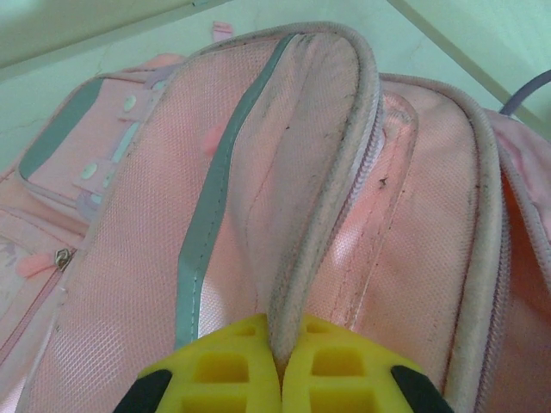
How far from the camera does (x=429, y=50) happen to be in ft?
1.73

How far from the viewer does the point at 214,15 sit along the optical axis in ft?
1.54

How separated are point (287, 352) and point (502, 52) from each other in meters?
0.64

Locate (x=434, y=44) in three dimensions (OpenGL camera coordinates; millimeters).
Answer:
(253, 259, -536)

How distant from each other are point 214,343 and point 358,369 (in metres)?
0.03

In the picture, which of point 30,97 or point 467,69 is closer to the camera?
point 30,97

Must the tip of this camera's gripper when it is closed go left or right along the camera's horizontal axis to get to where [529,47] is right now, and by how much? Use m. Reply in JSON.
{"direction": "right", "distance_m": 0.377}

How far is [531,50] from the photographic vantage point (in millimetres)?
500

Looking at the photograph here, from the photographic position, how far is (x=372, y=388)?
5.8 centimetres

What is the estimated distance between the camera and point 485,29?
1.735ft

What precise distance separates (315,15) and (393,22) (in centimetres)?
13.2

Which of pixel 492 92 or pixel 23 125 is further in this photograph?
pixel 492 92

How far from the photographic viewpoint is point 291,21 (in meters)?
0.49

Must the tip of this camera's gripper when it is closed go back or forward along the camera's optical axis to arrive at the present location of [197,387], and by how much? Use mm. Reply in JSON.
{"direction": "back", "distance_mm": 35}

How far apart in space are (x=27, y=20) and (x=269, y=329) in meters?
0.46

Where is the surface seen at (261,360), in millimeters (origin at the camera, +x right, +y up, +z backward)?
(-3, -31, -67)

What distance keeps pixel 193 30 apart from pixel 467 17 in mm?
433

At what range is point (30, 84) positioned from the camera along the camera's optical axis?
0.37 m

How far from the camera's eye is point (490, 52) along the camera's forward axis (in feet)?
1.77

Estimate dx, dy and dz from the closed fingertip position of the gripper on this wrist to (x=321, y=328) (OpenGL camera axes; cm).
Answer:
(0.9, 0.5, 1.2)

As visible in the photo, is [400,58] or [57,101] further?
[400,58]

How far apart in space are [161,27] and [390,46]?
333 mm

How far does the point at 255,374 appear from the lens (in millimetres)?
62

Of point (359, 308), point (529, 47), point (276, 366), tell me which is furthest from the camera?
point (529, 47)

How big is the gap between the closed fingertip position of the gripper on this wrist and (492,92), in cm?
58.2

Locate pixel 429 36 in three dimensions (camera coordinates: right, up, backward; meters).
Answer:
(0.249, 0.275, -0.544)

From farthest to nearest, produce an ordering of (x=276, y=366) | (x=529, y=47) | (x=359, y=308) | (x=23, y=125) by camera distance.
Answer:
(x=529, y=47)
(x=23, y=125)
(x=359, y=308)
(x=276, y=366)
